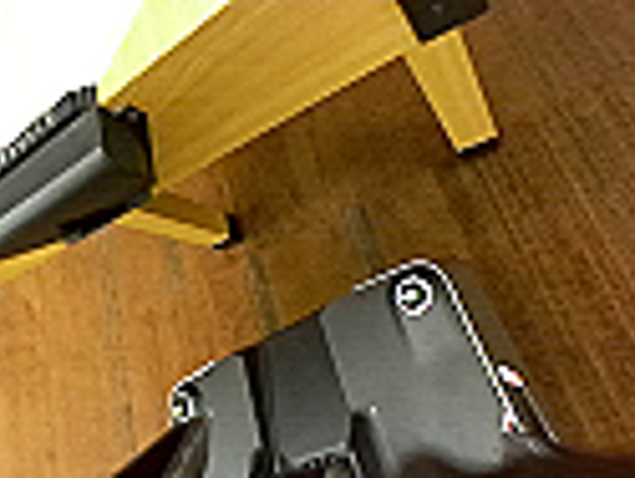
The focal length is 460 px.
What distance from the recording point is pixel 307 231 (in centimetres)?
117.3

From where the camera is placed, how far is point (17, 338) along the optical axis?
188.9cm

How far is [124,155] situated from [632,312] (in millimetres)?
840

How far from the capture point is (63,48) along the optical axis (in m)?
0.412

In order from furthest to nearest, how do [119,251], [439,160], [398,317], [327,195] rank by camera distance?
[119,251], [327,195], [439,160], [398,317]

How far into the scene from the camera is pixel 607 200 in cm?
85.0

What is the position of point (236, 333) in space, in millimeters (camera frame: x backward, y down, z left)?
(-1243, 257, 223)

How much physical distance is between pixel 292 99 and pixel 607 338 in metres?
0.725

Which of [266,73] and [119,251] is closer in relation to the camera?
[266,73]

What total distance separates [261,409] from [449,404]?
0.369 m

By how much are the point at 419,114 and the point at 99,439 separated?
4.690ft

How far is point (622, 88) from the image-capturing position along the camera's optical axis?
0.867 meters

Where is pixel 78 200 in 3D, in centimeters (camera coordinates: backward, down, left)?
(-39.0, -3.3, 20.9)

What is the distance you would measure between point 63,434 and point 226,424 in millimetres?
1114

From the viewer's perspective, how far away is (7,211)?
1.331 feet

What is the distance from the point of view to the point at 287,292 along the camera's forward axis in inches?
46.35

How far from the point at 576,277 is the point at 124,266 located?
1342mm

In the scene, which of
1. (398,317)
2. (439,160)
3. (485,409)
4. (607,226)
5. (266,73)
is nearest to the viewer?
(266,73)

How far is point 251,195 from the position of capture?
4.243ft

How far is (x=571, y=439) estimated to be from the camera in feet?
2.666

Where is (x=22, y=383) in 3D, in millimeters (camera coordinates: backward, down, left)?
(-1814, 595, 1206)

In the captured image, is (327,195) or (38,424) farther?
(38,424)

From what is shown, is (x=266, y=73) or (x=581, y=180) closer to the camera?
(x=266, y=73)
